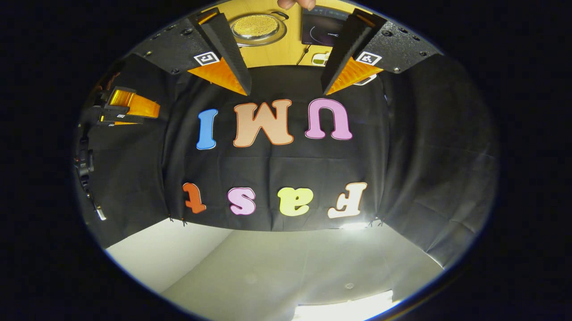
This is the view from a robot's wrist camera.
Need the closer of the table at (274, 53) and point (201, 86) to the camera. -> table at (274, 53)
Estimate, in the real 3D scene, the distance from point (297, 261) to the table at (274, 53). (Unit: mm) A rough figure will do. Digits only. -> 2471
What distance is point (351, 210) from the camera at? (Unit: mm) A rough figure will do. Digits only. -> 925
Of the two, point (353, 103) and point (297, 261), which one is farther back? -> point (297, 261)
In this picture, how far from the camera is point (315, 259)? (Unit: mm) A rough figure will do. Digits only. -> 1478
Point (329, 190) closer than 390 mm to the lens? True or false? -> false
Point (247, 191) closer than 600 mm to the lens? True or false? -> false
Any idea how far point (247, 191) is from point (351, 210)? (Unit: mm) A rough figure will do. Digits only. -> 762
